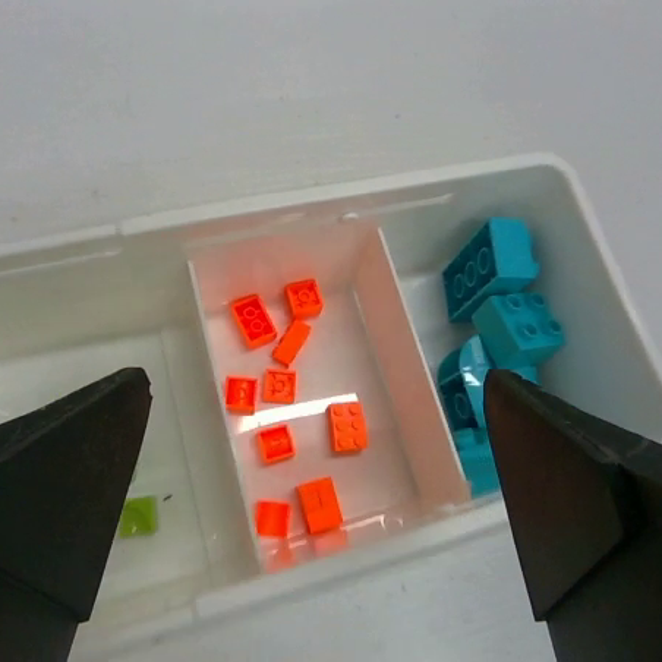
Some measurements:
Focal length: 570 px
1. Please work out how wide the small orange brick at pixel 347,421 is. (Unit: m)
It measures about 0.019 m.
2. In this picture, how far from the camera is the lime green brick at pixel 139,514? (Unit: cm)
The camera is 26.1 cm from the lime green brick at pixel 139,514.
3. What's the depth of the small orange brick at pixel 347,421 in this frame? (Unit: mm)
Somewhere near 290 mm.
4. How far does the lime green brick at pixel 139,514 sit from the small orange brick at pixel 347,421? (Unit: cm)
Around 10.7 cm, point to point.
